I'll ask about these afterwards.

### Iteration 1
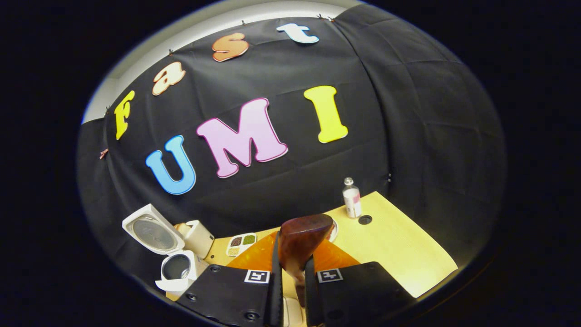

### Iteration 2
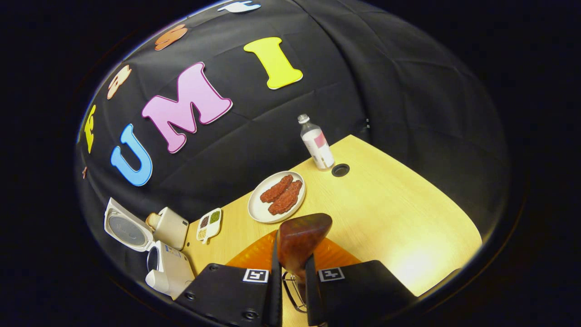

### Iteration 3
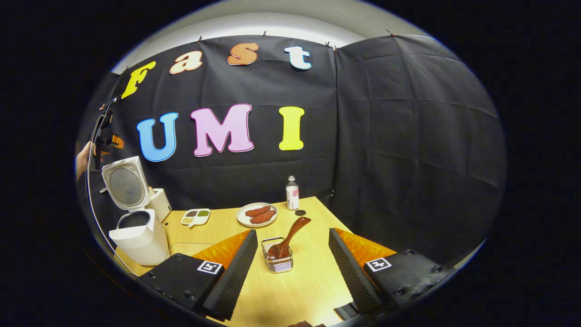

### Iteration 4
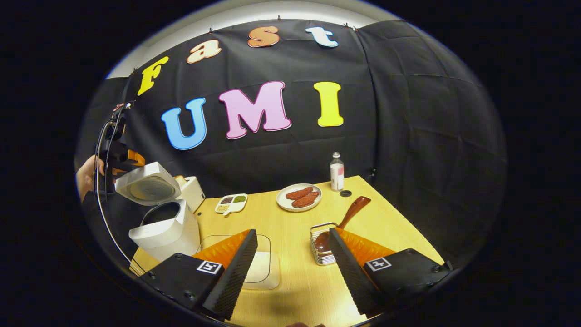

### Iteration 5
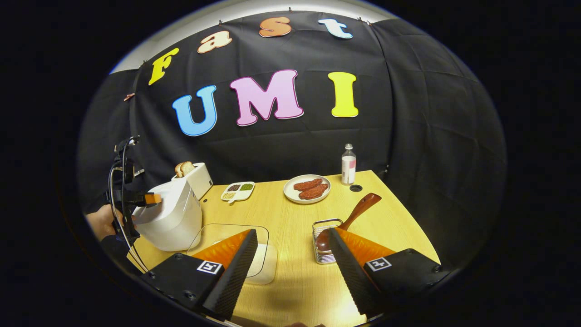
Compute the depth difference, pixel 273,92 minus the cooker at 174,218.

385 mm

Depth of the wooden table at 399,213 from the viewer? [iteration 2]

223 mm

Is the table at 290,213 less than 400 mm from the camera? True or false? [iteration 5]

false

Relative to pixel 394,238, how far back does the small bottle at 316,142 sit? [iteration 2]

206 mm

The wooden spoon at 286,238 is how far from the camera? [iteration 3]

335 mm

